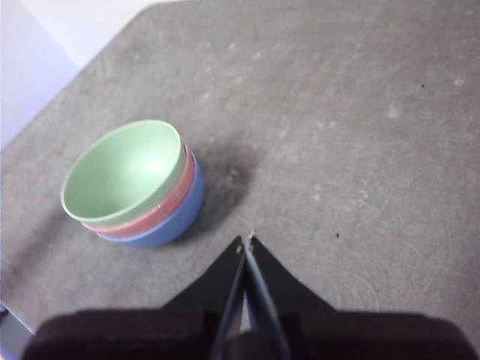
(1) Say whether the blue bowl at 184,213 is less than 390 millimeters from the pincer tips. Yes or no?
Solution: Yes.
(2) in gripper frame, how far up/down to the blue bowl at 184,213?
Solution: Down: 108 millimeters.
